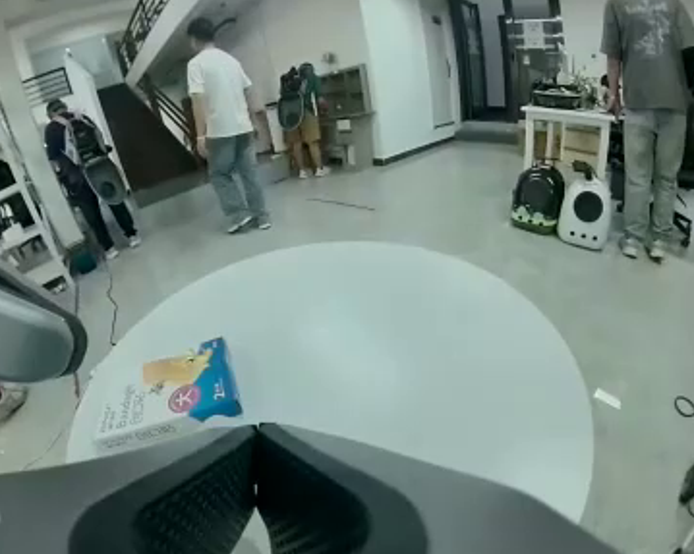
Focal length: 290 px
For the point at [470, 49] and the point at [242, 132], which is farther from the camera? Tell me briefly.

The point at [470, 49] is the farther one.

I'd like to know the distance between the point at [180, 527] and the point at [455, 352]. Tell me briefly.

Looks like 29.0 centimetres.

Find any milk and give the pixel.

I can't find the milk in this picture.

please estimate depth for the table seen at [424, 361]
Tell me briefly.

About 29.3 centimetres.

